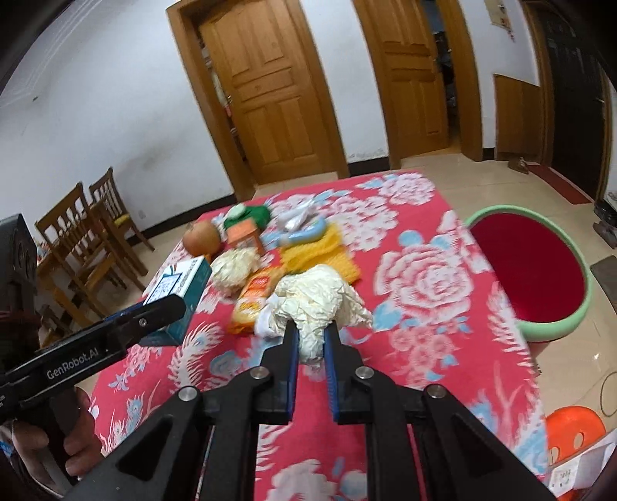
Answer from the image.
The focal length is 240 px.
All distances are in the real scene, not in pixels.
The vector from the spot at pixel <488, 150> to the spot at pixel <443, 342> has a length of 241.7 centimeters.
Measured point to point, the spot at pixel <257, 359> and the spot at pixel <282, 105> are 205.8 centimeters apart.
The z-distance from the camera to the spot at pixel <472, 138> is 155.5 centimeters.
When the spot at pixel <453, 308> and the spot at pixel <320, 274> are compared by camera distance, the farther is the spot at pixel <453, 308>.
In the real scene, the spot at pixel <453, 308> and the spot at pixel <320, 274> are separated by 15.6 centimeters, point to point.
